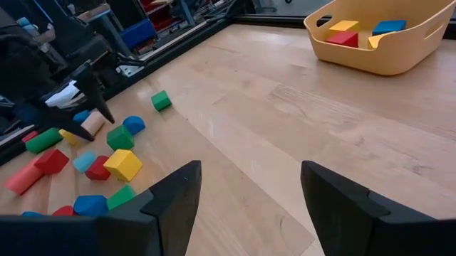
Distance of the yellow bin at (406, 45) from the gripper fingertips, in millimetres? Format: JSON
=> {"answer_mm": 246}
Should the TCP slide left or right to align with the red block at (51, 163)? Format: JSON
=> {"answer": "left"}
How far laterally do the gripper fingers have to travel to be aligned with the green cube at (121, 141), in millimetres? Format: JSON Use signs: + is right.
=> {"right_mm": -174}
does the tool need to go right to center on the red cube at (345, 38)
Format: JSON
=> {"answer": true}
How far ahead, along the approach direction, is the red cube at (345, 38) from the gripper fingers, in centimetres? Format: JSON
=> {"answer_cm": 24.2}
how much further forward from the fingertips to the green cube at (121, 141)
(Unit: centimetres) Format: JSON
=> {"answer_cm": 22.5}
